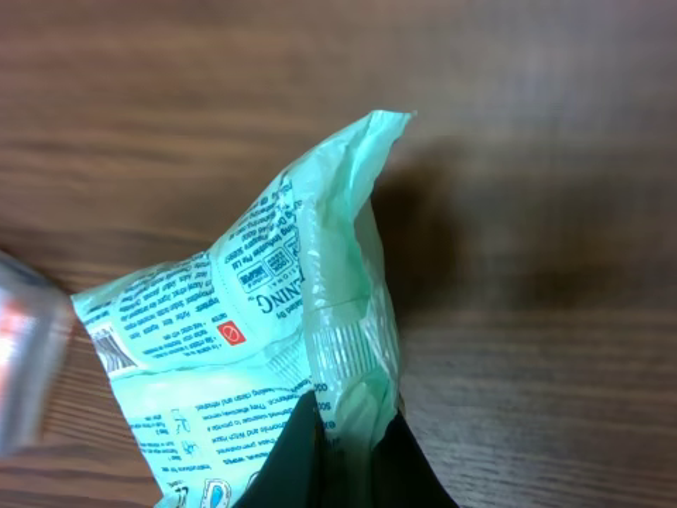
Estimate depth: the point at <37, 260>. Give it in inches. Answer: 7.4 inches
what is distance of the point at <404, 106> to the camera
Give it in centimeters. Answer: 12.9 centimeters
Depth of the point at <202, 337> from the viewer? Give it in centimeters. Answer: 11.3 centimeters
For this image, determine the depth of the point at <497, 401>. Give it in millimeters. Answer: 132 millimeters
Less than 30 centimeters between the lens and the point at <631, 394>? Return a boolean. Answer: true
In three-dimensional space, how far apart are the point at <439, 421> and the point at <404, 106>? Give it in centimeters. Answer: 9.4 centimeters
